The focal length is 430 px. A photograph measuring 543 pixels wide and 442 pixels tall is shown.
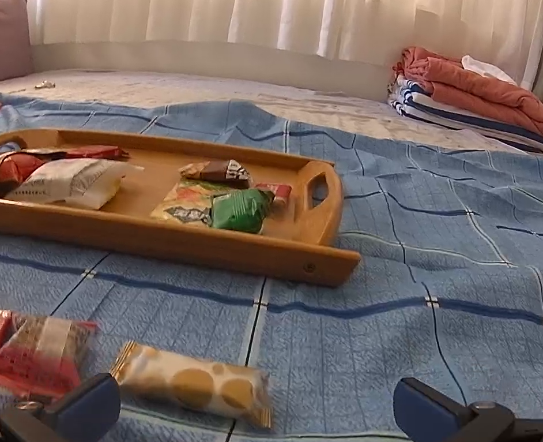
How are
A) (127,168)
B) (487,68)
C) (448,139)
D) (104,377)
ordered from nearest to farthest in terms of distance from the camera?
(104,377) < (127,168) < (448,139) < (487,68)

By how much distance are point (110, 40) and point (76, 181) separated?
5.146 ft

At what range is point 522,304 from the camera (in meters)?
0.263

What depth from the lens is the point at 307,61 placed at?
1.599 metres

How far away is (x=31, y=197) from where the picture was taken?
0.974 feet

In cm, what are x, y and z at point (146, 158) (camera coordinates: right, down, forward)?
(-13.9, -7.2, 46.8)

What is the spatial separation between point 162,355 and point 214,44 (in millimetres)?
1621

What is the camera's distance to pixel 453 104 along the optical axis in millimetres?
1222

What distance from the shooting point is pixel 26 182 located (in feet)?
0.984

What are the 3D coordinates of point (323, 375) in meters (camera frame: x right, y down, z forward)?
(0.025, 0.074, 0.196)

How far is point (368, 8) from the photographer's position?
1.497 metres

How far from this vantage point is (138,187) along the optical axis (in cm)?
38.4

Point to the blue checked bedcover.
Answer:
[440,275]

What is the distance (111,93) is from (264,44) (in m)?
0.754

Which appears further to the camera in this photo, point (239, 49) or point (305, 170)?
point (239, 49)

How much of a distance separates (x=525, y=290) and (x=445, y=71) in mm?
1098

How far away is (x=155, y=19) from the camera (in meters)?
1.557
